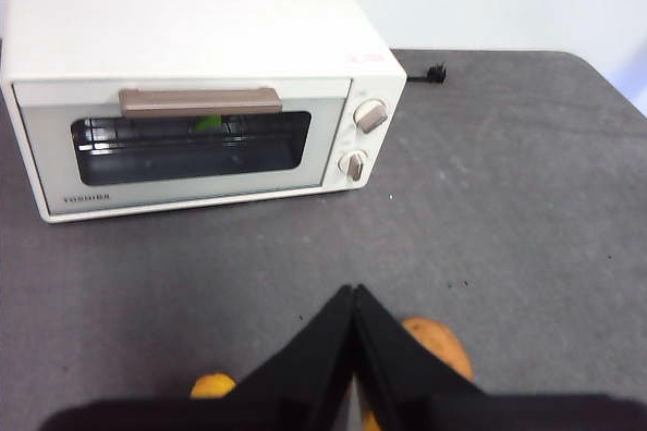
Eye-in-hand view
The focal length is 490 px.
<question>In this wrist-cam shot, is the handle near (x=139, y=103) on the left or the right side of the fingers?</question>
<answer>left</answer>
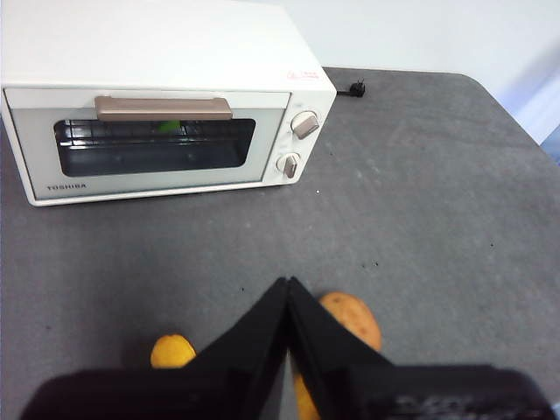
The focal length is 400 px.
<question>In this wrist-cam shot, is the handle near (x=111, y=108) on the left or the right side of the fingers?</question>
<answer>left</answer>
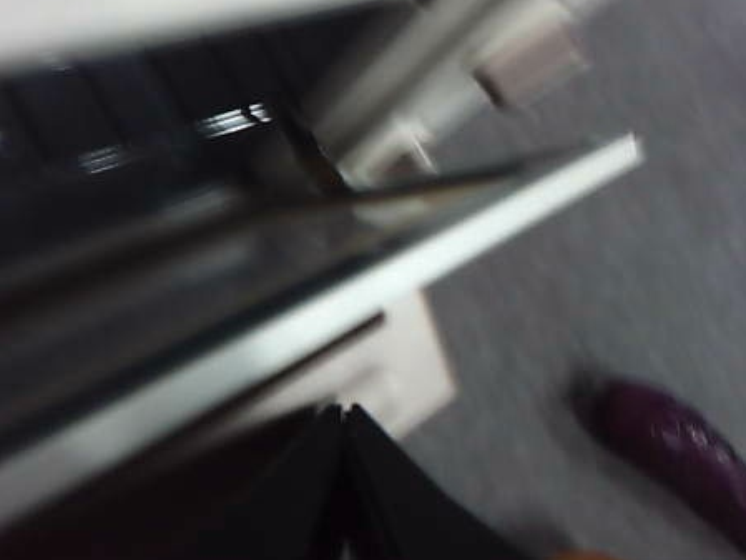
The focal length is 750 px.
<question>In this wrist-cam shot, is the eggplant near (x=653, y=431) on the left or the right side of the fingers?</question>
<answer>right</answer>
